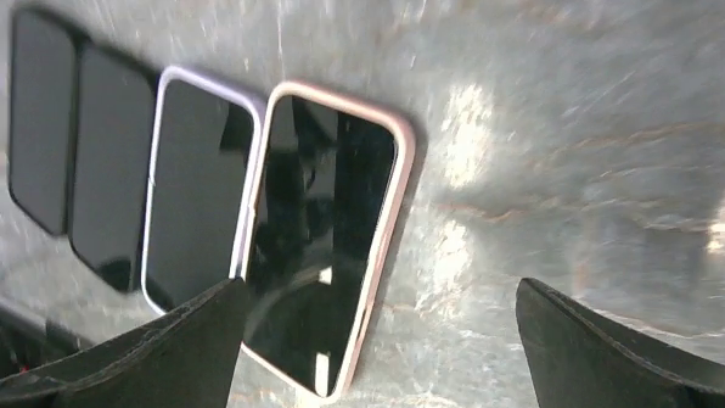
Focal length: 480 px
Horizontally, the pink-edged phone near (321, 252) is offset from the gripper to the left.
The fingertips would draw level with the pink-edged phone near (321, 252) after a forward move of 2.2 in.
